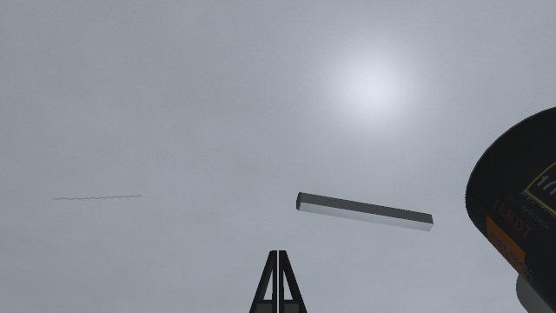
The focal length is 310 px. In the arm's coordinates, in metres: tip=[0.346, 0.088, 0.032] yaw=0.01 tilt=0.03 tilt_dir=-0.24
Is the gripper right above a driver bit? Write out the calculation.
Driver bit: pixel (363, 211)
Where the gripper would land: (276, 222)
Gap right in the picture ≈ 0.040 m
Gap up in the picture ≈ 0.013 m
Picture right, in the arm's axes = (cos(yaw), sin(yaw)) = (cos(0.01), sin(0.01)) = (1.000, 0.010)
Picture up, in the arm's axes = (-sin(yaw), cos(yaw)) = (-0.010, 1.000)
Move = gap right × picture right + gap up × picture up = 0.040 × (1.000, 0.010) + 0.013 × (-0.010, 1.000) = (0.040, 0.013) m
Target = tip + move = (0.346, 0.088) + (0.040, 0.013) = (0.386, 0.101) m
Distance to move = √(0.040² + 0.013²) = 0.042 m
Lined up (within 0.02 m)? 0.042 ≥ 0.02, so no
